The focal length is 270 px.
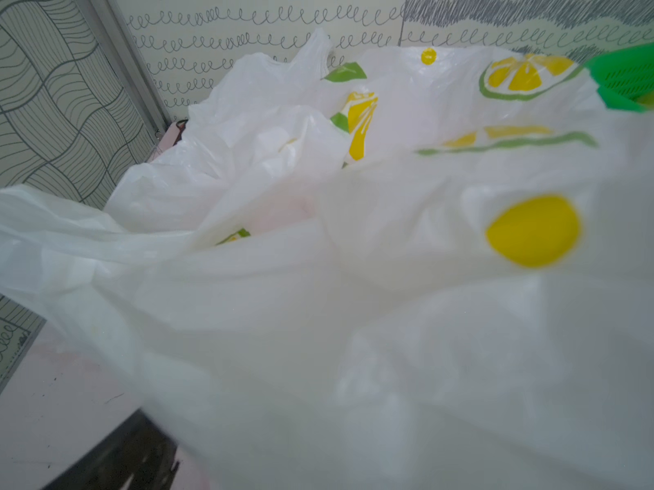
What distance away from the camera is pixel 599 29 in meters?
0.351

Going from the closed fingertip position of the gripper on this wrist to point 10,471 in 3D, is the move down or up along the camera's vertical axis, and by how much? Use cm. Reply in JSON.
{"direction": "down", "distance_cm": 10.0}

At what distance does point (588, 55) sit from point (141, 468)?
58.0 cm

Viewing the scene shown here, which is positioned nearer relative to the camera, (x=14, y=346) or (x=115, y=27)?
(x=14, y=346)

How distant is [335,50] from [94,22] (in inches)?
12.44

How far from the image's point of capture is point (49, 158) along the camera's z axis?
301mm

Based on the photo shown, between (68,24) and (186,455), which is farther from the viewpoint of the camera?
(68,24)

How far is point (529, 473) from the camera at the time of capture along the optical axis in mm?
65

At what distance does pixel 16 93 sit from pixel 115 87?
14.1cm

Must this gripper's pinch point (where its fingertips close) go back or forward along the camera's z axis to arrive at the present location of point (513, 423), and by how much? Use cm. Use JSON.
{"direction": "forward", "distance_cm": 2.4}

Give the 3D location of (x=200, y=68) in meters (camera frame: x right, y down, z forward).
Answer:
(-0.191, -0.250, 0.405)

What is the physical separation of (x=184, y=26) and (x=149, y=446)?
0.463 metres

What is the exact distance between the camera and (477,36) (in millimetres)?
360

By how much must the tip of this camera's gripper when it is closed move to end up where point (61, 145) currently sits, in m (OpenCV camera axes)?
(-0.311, -0.158, 0.217)

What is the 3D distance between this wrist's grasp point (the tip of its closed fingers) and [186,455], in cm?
16.4

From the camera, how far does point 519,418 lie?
0.123 metres

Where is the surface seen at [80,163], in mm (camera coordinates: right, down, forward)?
(-313, -96, 339)

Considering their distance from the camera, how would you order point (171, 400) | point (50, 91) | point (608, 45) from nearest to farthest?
point (171, 400) → point (50, 91) → point (608, 45)

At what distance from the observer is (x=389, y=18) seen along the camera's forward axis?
0.348m

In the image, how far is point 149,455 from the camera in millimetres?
76

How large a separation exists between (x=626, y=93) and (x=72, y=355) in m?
0.623

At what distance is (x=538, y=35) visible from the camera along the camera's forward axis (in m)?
0.357

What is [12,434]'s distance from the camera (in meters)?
0.203

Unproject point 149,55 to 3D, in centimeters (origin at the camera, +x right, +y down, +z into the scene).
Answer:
(-26.3, -26.3, 39.4)

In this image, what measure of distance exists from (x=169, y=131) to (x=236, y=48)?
0.499ft

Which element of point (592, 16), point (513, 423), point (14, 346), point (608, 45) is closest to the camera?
point (513, 423)

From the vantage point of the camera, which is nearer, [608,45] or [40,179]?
[40,179]
